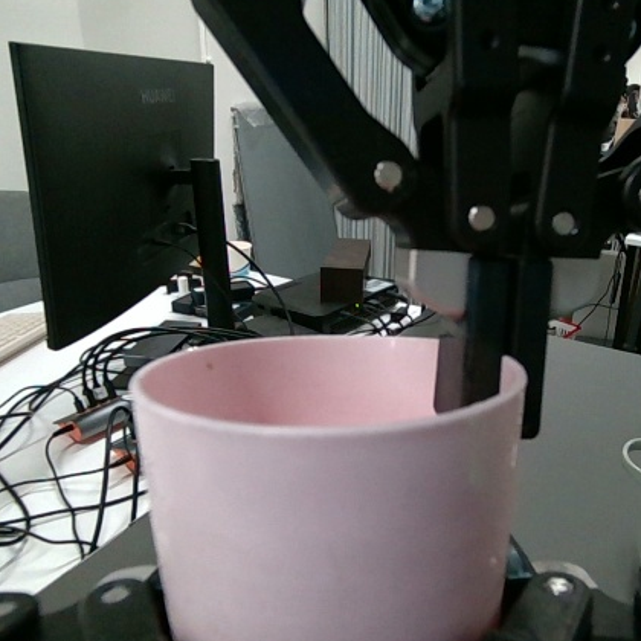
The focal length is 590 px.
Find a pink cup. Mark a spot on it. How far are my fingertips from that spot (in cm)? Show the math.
Where the fingertips would meet: pixel (357, 552), depth ~ 16.4 cm
Pink cup: pixel (333, 516), depth ~ 7.7 cm
Forward = object depth - fingertip depth = 7.7 - 16.4 = -8.7 cm
Right of the fingertips ~ 0.2 cm
Down from the fingertips ~ -3.8 cm
Total distance = sqrt(forward**2 + right**2 + down**2) = sqrt((-8.7)**2 + 0.2**2 + (-3.8)**2) = 9.5 cm
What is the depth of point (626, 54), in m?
0.118
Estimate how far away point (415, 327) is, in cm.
111.7
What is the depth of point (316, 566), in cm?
7.8
